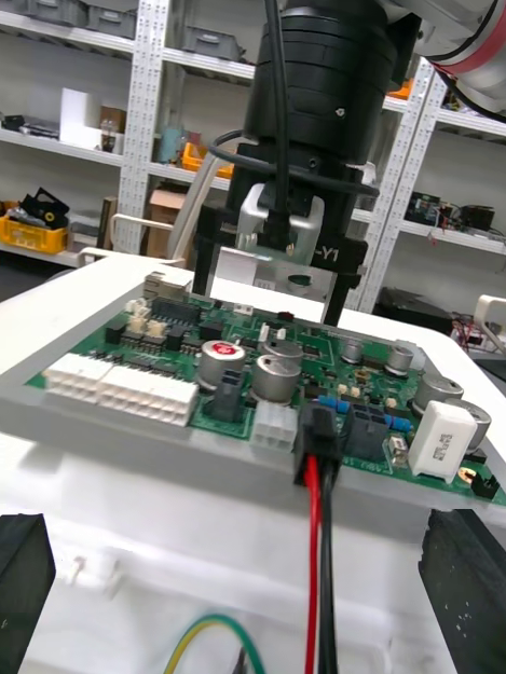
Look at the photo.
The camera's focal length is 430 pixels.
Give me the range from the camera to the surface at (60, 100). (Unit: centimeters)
262.7 centimeters.
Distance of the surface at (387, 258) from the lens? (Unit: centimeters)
248.9 centimeters.
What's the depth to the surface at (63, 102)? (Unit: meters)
2.399 meters.
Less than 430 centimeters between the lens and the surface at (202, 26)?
Yes.
